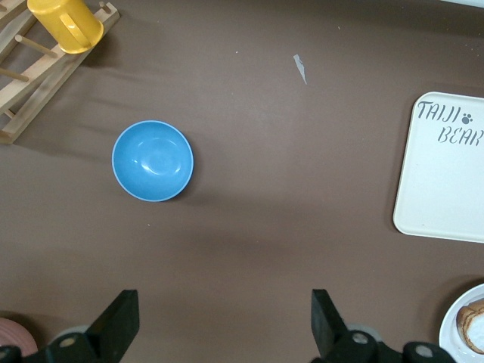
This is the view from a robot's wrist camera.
Does the blue bowl fit in 0.06 metres of space side to side? True or false? false
How far back from the lens is the blue bowl? Use m. 0.526 metres
